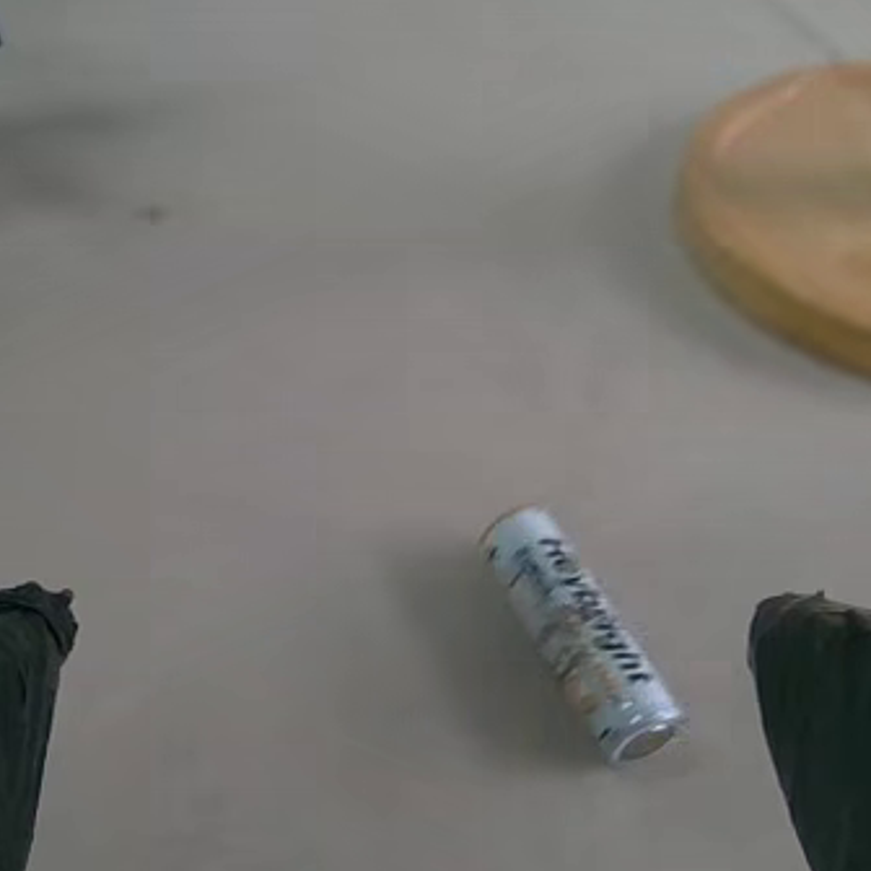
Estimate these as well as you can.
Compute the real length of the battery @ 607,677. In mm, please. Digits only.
49
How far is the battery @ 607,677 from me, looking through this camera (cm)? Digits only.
16.5
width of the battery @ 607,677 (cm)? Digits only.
1.4
